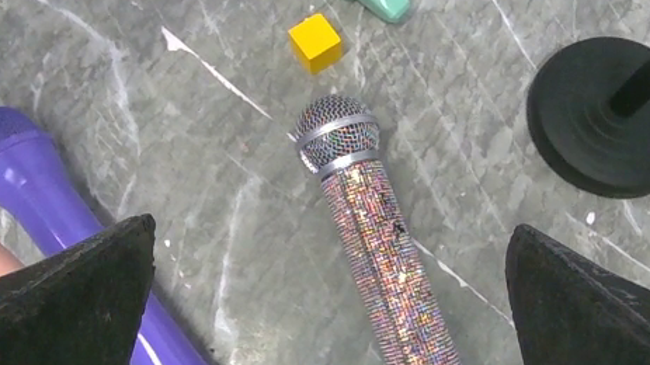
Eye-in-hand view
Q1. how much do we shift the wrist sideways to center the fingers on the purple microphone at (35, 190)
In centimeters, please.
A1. Left: 17.4 centimeters

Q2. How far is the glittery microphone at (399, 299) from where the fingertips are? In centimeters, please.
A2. 18.8 centimeters

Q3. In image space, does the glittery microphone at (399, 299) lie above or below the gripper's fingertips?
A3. Below

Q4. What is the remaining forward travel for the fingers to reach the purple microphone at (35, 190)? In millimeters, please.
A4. 119 millimeters

